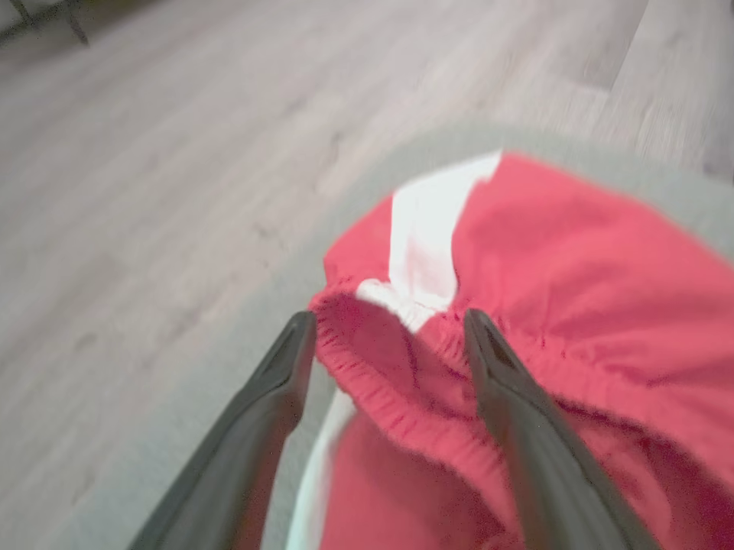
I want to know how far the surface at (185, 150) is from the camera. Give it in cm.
100.4 centimeters.
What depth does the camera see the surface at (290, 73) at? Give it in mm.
1219 millimeters.
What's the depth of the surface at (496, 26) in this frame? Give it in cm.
136.0 centimeters.
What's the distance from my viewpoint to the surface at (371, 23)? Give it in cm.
142.6 centimeters.
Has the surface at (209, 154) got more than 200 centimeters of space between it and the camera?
No.
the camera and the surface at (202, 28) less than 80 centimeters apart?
No.
